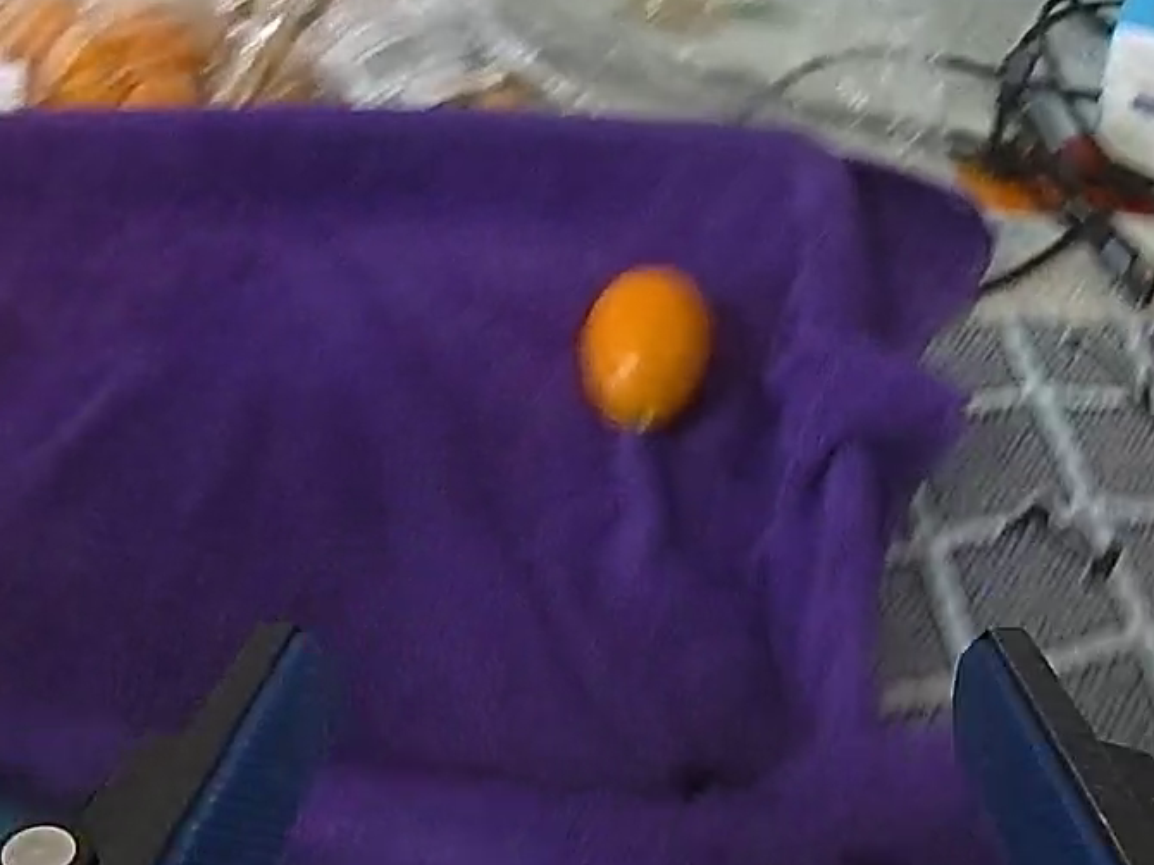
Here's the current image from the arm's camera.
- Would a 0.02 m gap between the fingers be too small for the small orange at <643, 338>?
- Yes
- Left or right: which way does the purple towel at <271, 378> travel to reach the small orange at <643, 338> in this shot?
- Right
